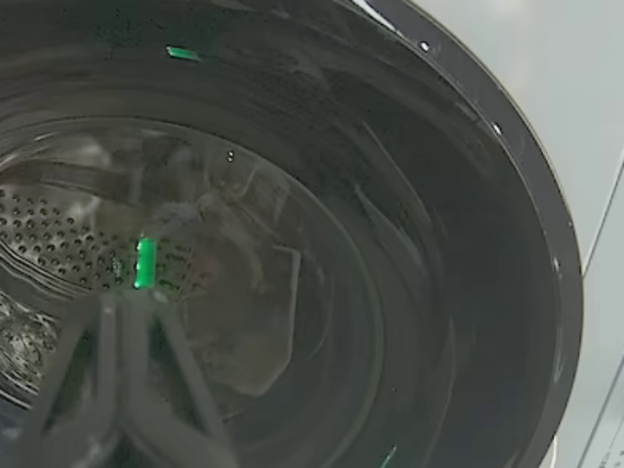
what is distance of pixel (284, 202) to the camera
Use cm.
42.4 cm.
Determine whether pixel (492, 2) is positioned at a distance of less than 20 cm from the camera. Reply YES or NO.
NO.
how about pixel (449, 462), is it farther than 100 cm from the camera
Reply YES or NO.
NO.
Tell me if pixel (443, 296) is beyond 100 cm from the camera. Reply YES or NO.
NO.
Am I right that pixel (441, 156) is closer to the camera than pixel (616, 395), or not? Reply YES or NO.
YES.
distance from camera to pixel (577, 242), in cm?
39.9 cm.
